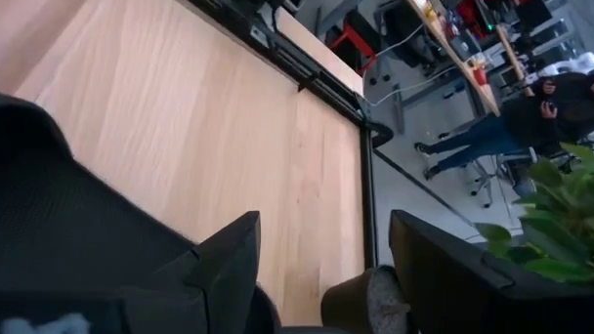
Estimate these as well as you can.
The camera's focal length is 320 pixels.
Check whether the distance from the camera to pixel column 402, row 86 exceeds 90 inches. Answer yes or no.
yes
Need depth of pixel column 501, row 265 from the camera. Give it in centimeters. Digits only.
6.6
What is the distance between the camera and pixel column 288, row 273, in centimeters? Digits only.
44.5
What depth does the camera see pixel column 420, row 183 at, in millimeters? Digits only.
2985
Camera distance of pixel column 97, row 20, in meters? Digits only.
0.221
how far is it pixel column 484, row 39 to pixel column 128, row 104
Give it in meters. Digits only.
3.320
